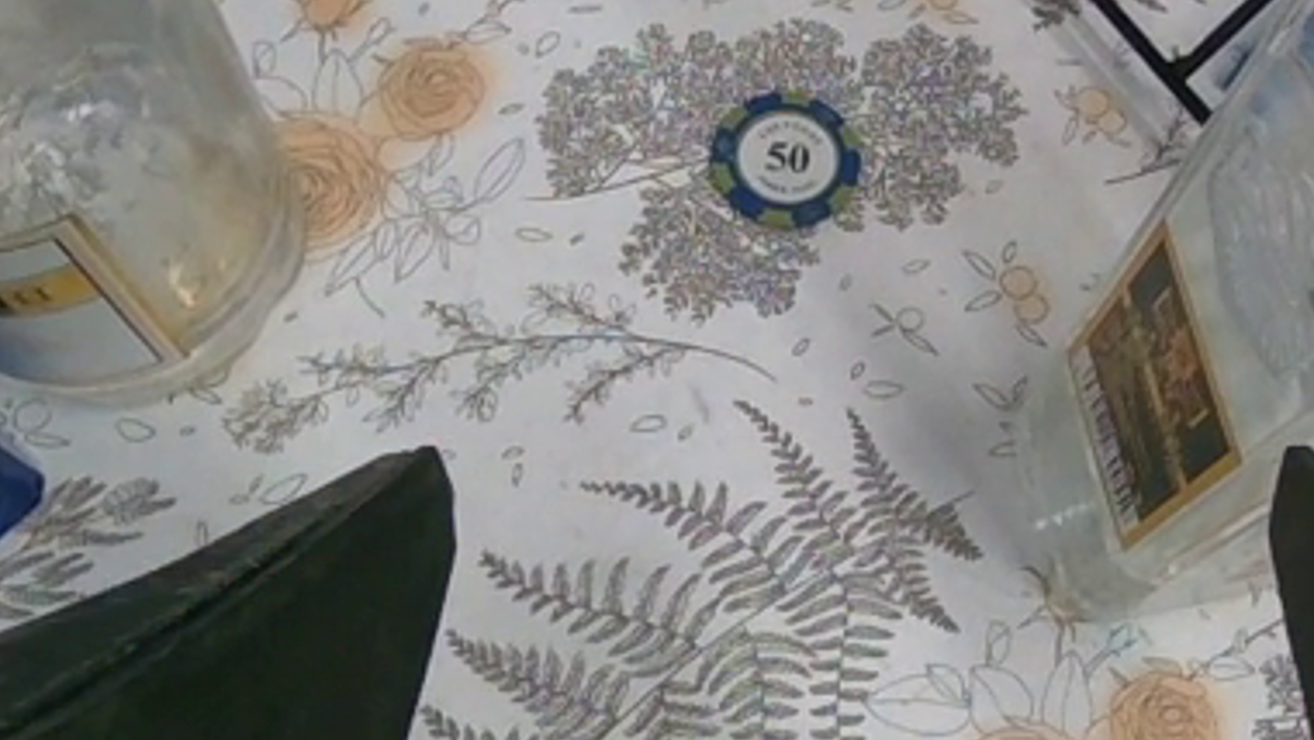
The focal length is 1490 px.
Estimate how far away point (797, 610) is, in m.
0.36
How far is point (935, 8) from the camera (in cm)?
42.7
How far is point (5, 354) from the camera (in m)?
0.31
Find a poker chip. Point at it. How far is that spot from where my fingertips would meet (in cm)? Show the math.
Where the fingertips would meet: pixel (856, 487), depth ~ 14.9 cm
Poker chip: pixel (783, 146), depth ~ 40.0 cm
Ahead = object depth - fingertip depth = 40.0 - 14.9 = 25.1 cm
Right of the fingertips ~ -2.3 cm
Down from the fingertips ~ -6.0 cm
Total distance = sqrt(ahead**2 + right**2 + down**2) = sqrt(25.1**2 + (-2.3)**2 + (-6.0)**2) = 25.9 cm
